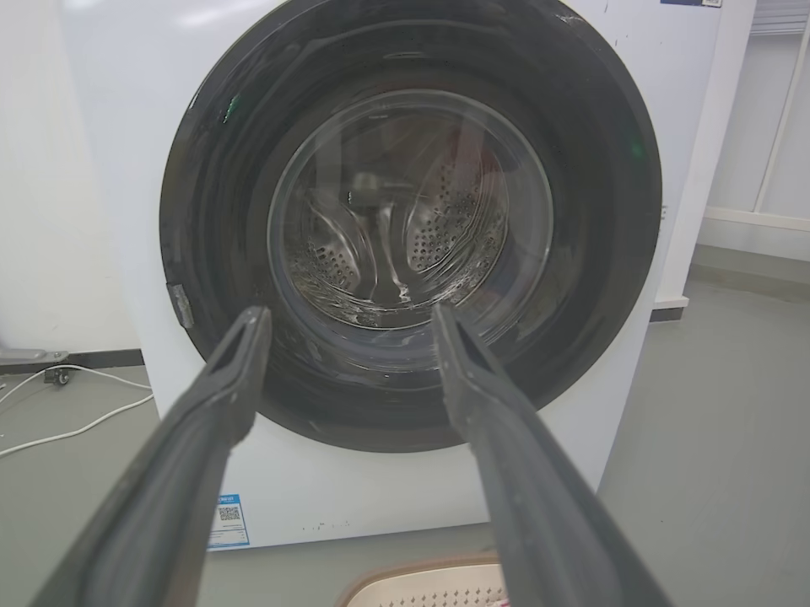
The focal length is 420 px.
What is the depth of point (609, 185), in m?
0.399
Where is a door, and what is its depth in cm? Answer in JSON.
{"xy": [597, 210], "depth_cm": 41.3}
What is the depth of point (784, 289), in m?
1.397
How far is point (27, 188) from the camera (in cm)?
93.0
